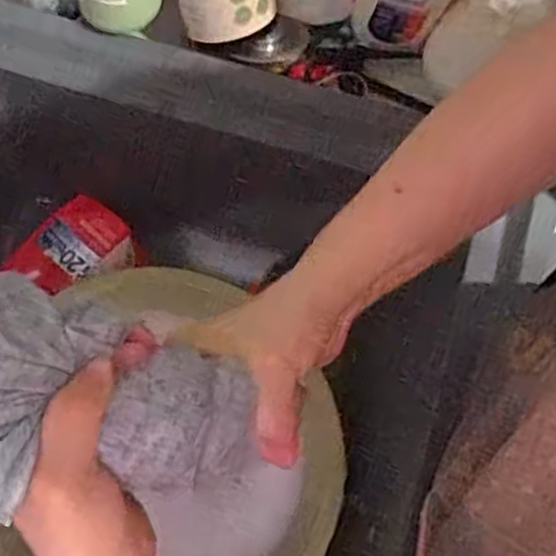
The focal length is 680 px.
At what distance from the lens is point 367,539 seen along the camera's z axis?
60.9 centimetres

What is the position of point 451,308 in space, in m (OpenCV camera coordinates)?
(0.140, 0.026, 0.621)

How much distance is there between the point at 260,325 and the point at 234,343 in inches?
0.71

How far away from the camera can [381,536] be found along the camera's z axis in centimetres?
60.1

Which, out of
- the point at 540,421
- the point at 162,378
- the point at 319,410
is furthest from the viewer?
the point at 319,410

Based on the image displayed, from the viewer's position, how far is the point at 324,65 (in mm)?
667

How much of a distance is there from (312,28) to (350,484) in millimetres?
443

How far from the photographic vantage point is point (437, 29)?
2.175 feet

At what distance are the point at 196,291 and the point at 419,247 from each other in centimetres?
31.6

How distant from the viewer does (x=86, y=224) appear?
76.2 cm

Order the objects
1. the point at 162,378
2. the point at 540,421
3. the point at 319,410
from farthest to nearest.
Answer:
the point at 319,410
the point at 540,421
the point at 162,378

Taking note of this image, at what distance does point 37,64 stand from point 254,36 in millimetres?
205

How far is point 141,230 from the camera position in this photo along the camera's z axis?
0.778 meters

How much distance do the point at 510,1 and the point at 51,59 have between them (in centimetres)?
40.6

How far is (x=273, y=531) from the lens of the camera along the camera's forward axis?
0.676 metres

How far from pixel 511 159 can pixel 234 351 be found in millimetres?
197

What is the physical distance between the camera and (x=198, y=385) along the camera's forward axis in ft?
1.053

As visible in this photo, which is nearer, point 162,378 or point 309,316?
point 162,378

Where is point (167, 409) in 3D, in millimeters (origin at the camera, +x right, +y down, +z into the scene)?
(-51, 59, 302)

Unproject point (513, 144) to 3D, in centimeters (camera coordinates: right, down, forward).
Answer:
(12.7, -7.5, 42.3)

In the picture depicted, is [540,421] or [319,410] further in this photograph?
[319,410]

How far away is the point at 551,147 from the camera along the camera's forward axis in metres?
0.425
